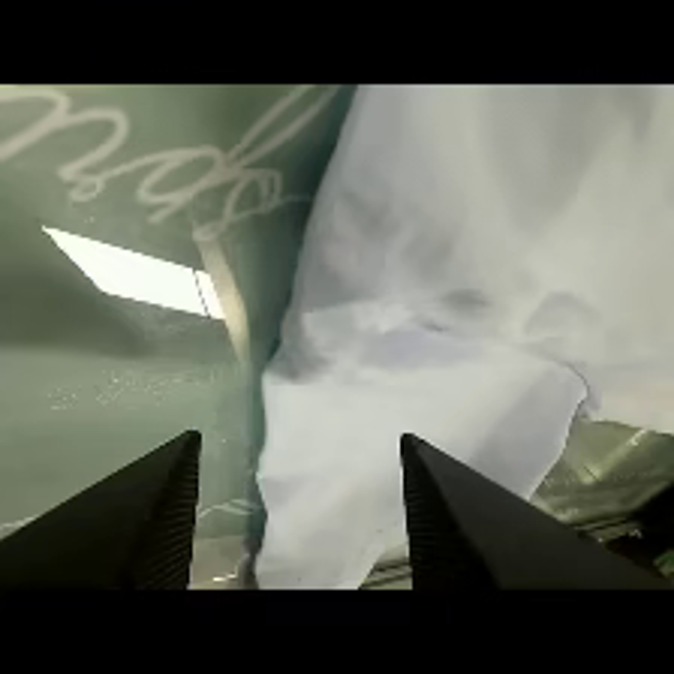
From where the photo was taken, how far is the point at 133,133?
131 mm

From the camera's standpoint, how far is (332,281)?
0.19m

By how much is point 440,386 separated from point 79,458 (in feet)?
0.46

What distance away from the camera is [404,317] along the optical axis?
225mm

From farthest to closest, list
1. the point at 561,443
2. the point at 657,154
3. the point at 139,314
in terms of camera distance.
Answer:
the point at 561,443 → the point at 657,154 → the point at 139,314

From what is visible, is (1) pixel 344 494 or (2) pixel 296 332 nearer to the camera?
(2) pixel 296 332

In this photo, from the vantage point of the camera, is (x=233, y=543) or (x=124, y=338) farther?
(x=233, y=543)

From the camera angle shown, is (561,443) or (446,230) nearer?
(446,230)

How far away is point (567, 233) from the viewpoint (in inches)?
9.44

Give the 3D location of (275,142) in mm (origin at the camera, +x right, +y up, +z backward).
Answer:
(-8, 42, -149)

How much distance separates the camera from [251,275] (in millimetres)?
175

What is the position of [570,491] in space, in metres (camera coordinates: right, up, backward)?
(0.188, -0.105, -0.530)

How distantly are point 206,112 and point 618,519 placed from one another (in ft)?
2.31

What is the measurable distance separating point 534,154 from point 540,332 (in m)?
0.10

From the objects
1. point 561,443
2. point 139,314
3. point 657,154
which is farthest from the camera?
point 561,443

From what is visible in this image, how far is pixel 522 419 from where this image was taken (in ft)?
1.15

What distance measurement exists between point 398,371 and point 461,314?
2.9 cm

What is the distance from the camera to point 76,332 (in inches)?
6.28

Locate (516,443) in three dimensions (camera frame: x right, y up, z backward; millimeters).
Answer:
(104, -49, -371)

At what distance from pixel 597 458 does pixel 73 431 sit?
1.342ft

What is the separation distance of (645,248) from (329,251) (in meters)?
0.16

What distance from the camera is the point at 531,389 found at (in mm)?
328

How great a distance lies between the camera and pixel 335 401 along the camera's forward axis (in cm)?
24.2
